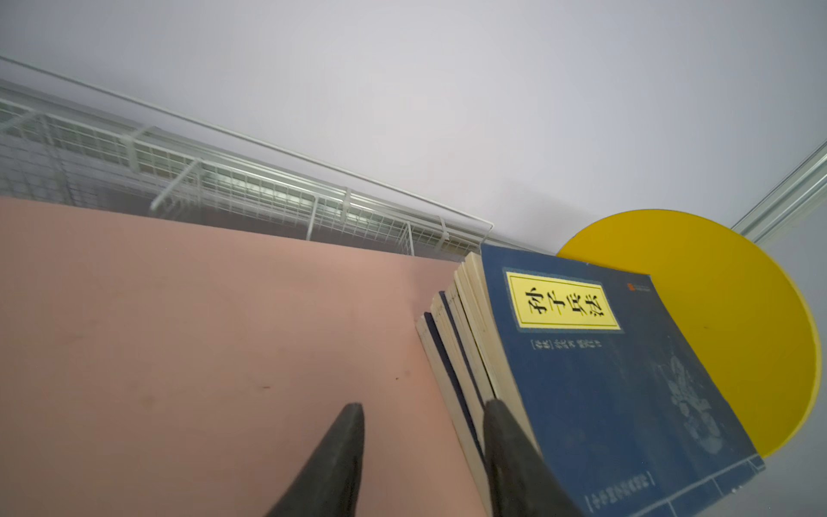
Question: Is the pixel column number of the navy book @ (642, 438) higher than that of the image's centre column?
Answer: Yes.

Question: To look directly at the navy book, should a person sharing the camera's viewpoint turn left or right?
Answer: Right.

